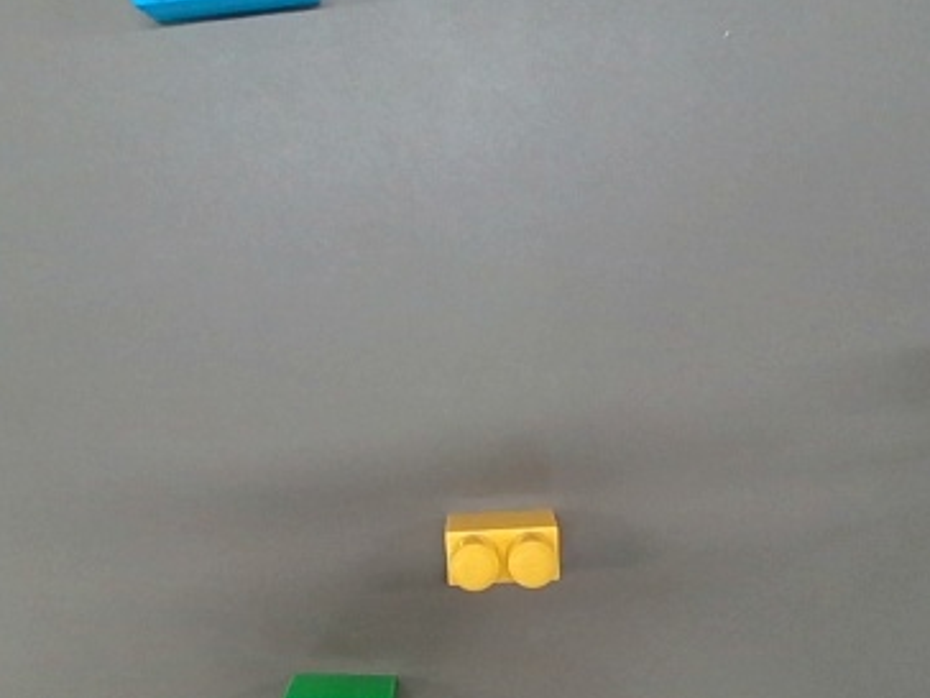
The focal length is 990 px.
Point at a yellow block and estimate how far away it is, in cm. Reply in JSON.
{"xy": [507, 545], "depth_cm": 55.8}
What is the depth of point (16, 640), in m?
0.60
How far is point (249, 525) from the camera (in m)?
0.59
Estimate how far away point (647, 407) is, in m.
0.57
